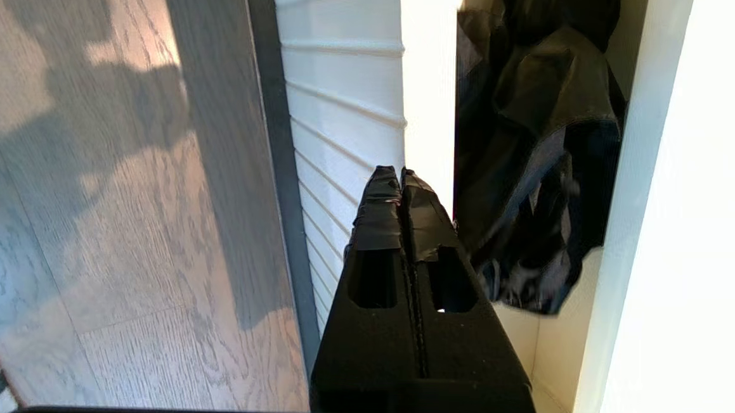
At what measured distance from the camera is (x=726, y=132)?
0.184 m

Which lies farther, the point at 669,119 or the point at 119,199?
the point at 119,199

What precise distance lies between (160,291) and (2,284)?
0.542 ft

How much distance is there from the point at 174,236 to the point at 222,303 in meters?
0.125

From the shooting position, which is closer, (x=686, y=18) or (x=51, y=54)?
(x=686, y=18)

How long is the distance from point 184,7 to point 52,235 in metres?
0.300

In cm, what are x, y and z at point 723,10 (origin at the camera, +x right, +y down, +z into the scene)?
(13.6, -7.5, 15.7)

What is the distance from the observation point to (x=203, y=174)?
1.669 ft

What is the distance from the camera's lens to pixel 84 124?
437mm

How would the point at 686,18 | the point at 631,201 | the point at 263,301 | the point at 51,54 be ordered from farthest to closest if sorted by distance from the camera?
1. the point at 263,301
2. the point at 51,54
3. the point at 631,201
4. the point at 686,18

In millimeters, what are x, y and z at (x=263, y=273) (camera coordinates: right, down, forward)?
(-151, 97, 593)

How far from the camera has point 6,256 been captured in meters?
0.448

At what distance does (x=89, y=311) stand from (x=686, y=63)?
0.619 meters

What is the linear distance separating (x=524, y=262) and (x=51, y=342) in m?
0.569

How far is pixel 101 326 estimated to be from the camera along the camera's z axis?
1.705 ft

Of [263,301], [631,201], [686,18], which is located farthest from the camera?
[263,301]

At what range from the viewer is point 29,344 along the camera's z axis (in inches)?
19.22

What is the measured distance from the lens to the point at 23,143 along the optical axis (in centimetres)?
42.1

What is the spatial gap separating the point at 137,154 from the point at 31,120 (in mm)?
104

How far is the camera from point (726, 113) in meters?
0.178

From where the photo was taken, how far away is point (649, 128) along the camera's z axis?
18.1 cm

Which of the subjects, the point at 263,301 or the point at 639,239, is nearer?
the point at 639,239

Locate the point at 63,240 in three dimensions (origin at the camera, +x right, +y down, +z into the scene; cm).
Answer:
(-35.5, 4.0, 46.7)
